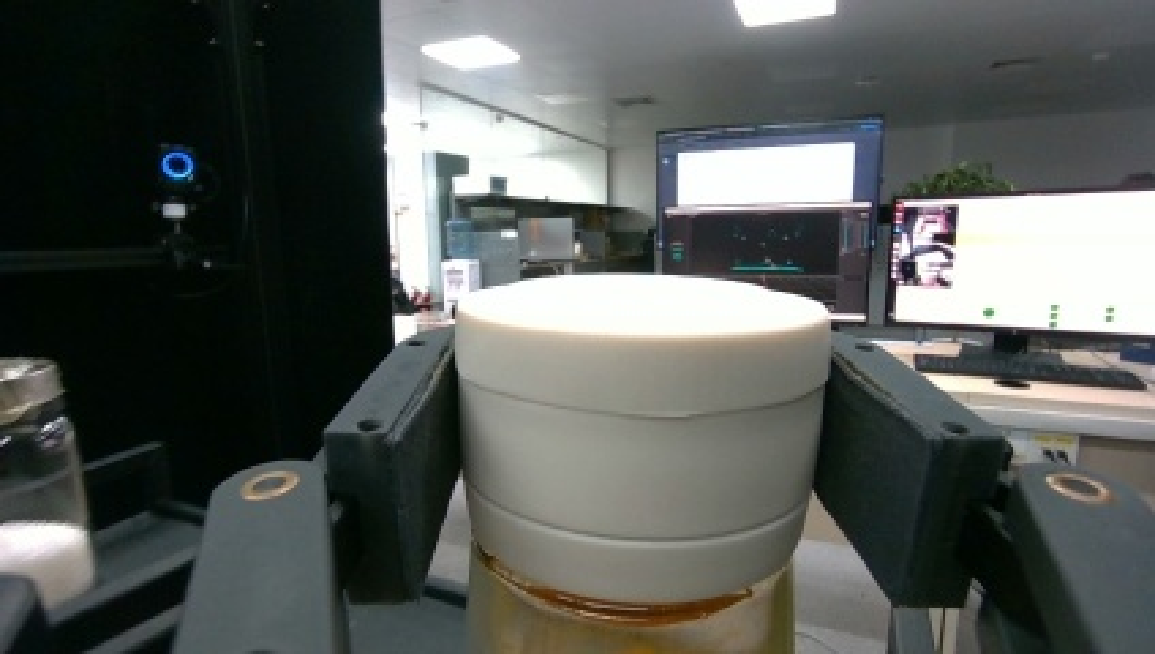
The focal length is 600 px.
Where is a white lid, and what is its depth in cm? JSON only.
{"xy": [646, 410], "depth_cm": 6.6}
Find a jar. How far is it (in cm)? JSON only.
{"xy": [39, 464], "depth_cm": 21.7}
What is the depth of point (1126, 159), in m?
4.628
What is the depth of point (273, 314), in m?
1.285
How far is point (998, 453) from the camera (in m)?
0.067
